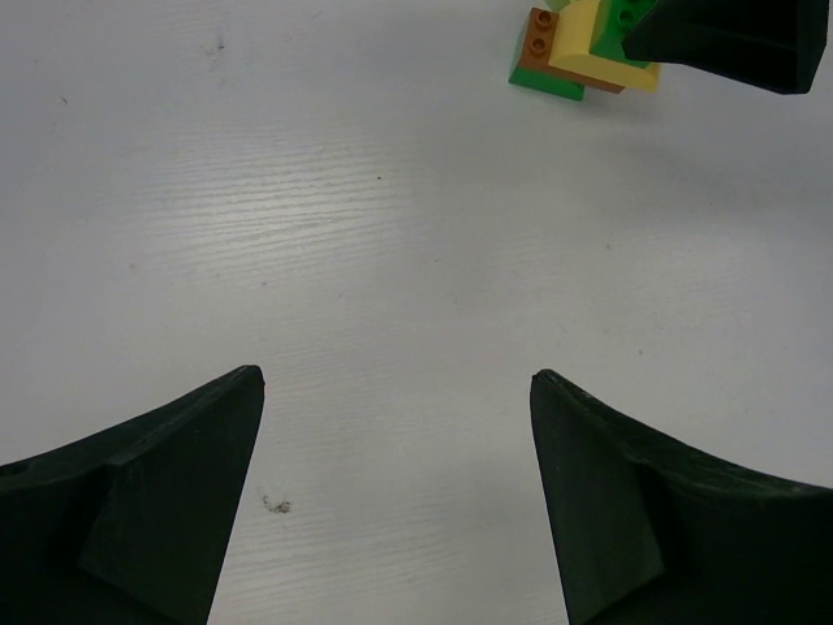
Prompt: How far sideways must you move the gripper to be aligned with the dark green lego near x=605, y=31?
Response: 100 millimeters to the right.

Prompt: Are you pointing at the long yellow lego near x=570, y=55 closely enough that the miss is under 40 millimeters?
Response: No.

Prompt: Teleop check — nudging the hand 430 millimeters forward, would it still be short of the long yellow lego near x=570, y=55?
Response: No.

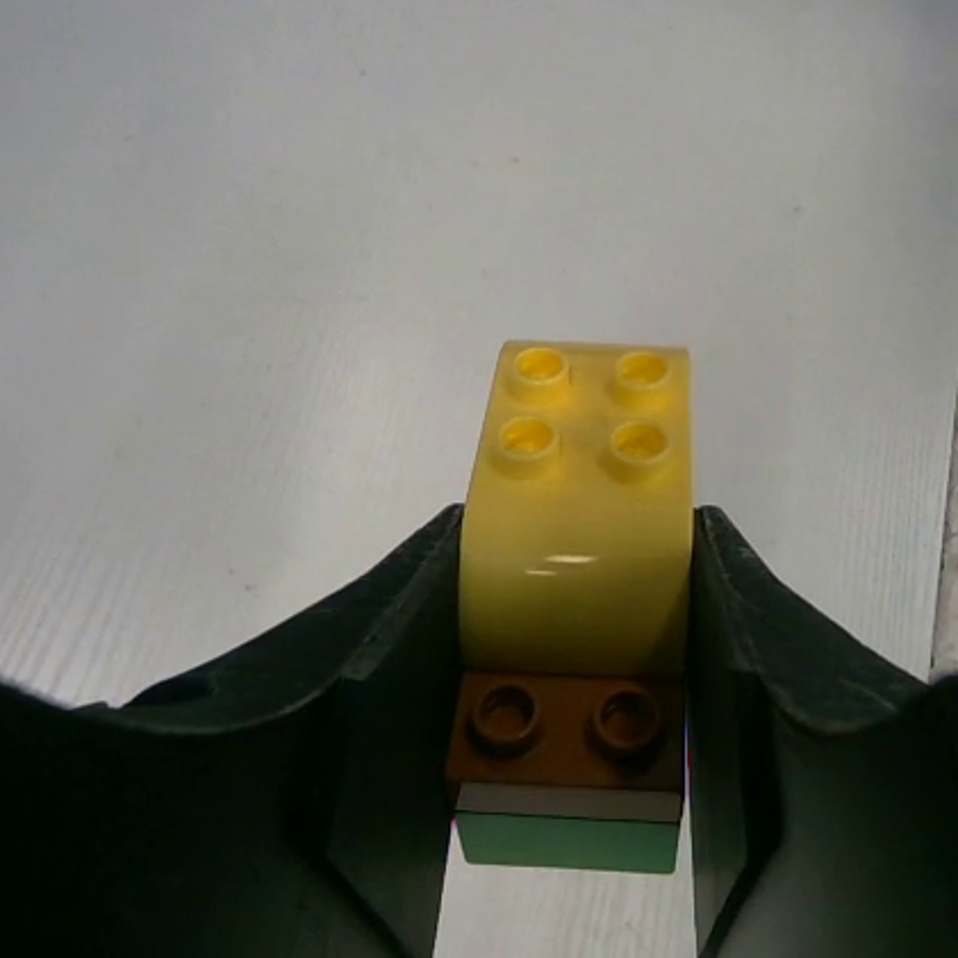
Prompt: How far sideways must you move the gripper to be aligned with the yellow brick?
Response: 2 millimeters to the right.

